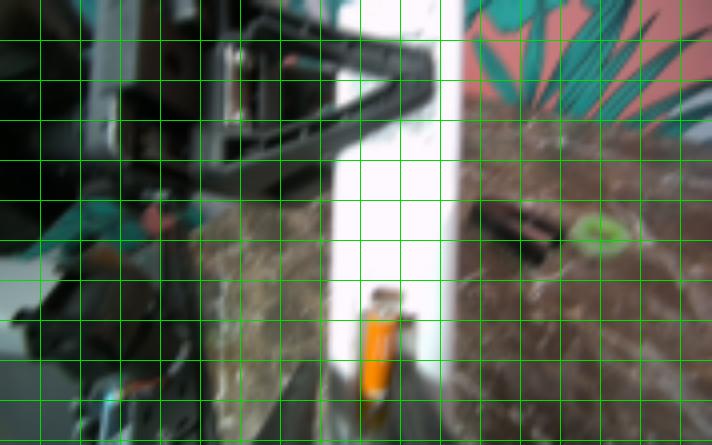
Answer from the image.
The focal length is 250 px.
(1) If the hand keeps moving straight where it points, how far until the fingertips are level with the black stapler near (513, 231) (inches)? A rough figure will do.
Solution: 8
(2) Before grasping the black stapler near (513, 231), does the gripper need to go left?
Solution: No
